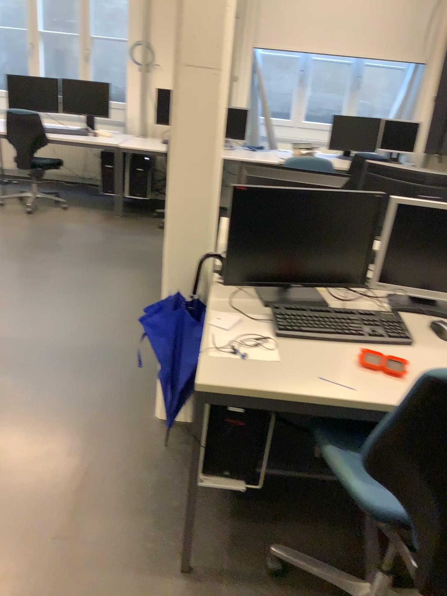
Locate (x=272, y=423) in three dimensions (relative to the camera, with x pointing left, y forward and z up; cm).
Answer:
(-17, 169, -45)

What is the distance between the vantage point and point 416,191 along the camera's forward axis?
2105 mm

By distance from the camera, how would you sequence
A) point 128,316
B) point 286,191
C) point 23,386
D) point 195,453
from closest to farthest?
point 195,453
point 286,191
point 23,386
point 128,316

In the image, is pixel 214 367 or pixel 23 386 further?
pixel 23 386

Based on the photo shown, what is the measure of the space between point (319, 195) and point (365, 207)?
194 millimetres

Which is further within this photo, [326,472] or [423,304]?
[326,472]

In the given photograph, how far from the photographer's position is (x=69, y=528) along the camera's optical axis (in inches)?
66.8

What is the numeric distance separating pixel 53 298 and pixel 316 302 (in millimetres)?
2119

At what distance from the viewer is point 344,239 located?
181 cm

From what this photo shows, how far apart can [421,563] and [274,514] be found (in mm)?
825

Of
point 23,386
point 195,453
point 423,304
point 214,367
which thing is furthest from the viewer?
point 23,386

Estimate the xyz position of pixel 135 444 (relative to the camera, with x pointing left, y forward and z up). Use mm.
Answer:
(372, 2105, -651)

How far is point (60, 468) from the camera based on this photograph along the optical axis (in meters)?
1.94

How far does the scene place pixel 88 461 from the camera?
199 centimetres

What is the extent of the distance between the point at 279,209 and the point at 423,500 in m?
1.01

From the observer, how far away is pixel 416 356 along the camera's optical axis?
152cm

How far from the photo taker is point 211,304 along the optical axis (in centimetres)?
175

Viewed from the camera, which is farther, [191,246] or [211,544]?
[191,246]

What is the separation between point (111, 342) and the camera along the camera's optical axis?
2.87m

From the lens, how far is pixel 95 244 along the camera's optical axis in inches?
171

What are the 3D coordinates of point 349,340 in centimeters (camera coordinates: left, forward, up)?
(-40, 158, -15)

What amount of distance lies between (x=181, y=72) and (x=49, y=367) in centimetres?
162

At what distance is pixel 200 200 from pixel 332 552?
4.37 feet
